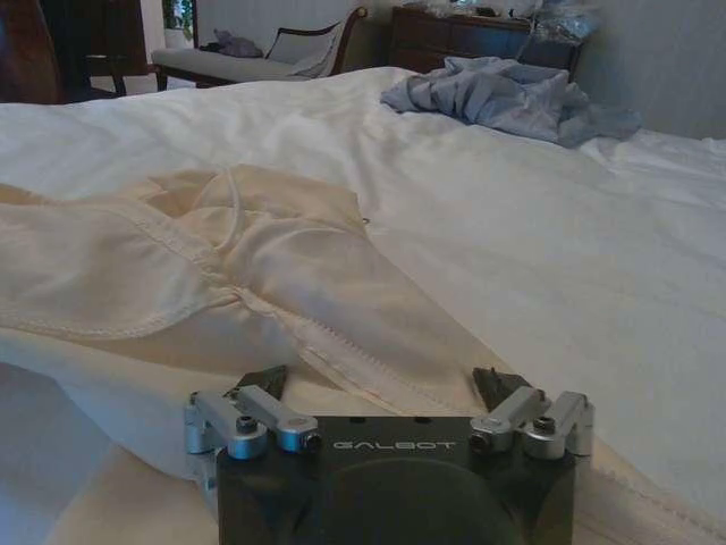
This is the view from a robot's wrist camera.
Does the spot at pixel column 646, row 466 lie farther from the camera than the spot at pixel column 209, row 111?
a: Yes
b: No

b

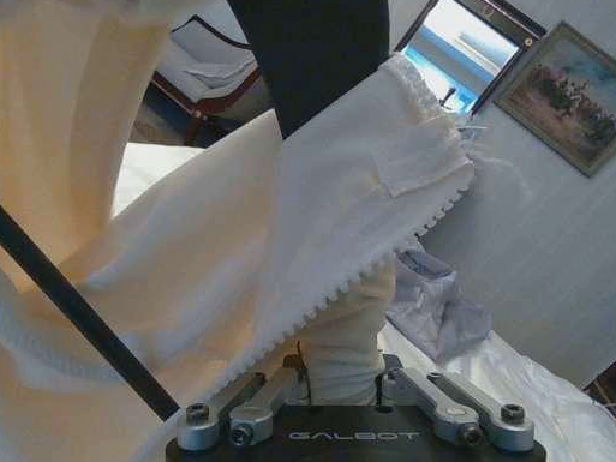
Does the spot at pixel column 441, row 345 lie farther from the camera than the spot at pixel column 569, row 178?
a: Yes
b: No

b

